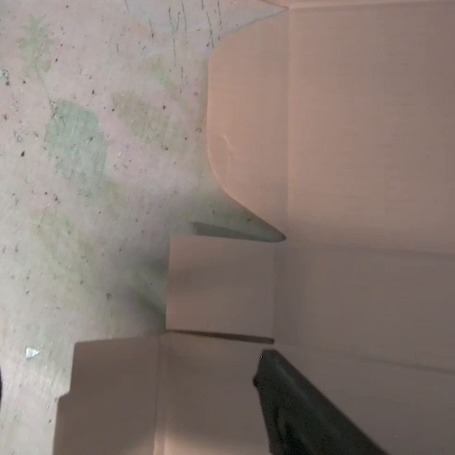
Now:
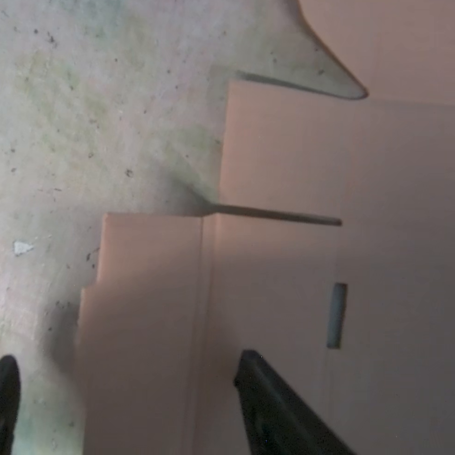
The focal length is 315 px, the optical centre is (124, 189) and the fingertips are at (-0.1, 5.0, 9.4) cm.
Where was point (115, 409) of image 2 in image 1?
out of view
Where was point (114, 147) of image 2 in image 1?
[98, 276]
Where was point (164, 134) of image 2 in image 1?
[134, 267]
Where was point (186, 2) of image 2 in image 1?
[147, 171]
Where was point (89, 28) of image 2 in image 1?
[81, 190]
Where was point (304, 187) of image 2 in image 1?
[239, 313]
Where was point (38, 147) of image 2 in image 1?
[45, 276]
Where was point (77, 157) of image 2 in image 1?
[72, 283]
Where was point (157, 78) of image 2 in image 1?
[128, 225]
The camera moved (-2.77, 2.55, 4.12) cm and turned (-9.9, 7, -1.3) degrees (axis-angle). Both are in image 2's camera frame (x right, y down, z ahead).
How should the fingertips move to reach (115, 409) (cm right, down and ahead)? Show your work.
Same point in image 1: out of view, so can't triangulate
Depth by eye: about 8.8 cm
Right of the camera: about -0.3 cm
Down from the camera: about 5.8 cm
Offset = (right, down, depth) - fingertips = (-0.3, 5.8, 8.8) - (-0.1, 5.0, 9.4) = (-0.2, 0.8, -0.6) cm
If I closed now, would that point be between the fingertips? yes
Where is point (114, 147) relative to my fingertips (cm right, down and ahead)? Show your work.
Same point in image 1: (98, 276)
Lens distortion: small, but non-square pixels can throw off triangulation
Depth by eye: about 10.9 cm
Right of the camera = (x - centre x) * depth / focal length = (114 - 124) * 10.9 / 315 = -0.3 cm
Down from the camera = (y - centre y) * depth / focal length = (147 - 189) * 10.9 / 315 = -1.5 cm
Offset = (right, down, depth) - fingertips = (-0.3, -1.5, 10.9) - (-0.1, 5.0, 9.4) = (-0.2, -6.5, 1.5) cm
If I closed now, would that point be between the fingertips? no
